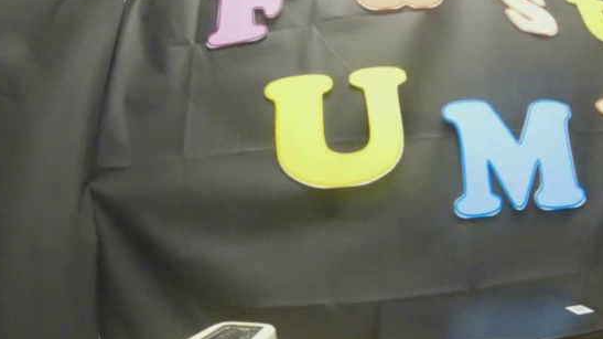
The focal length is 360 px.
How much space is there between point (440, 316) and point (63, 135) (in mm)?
975

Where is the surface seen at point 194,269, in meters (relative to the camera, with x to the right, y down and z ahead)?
(-0.271, 0.279, 0.820)

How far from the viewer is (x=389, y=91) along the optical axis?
0.873 metres

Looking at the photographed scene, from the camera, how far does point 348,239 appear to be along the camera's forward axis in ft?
2.600

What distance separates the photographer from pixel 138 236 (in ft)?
2.782

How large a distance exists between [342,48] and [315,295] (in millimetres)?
752

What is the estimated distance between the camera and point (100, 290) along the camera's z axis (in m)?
0.819

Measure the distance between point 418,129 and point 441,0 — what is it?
54.3 cm

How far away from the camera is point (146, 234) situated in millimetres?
843

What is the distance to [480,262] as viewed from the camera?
0.732m

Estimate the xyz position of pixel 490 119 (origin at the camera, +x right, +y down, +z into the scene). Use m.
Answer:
(0.476, -0.158, 0.802)

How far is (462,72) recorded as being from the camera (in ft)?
2.822

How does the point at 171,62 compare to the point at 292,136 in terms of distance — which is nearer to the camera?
the point at 292,136

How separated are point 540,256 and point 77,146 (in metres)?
1.238

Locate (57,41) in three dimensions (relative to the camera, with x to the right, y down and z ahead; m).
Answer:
(-0.701, -0.453, 0.784)

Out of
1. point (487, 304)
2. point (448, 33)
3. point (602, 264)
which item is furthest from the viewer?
point (448, 33)

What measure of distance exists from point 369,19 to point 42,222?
3.543 ft

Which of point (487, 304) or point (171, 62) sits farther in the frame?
point (171, 62)

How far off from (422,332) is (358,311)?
0.361m

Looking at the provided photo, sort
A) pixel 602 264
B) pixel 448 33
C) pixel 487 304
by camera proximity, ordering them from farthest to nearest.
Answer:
pixel 448 33, pixel 602 264, pixel 487 304

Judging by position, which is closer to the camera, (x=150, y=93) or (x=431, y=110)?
(x=431, y=110)

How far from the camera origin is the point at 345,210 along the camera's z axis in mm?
806

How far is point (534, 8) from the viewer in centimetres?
88.6
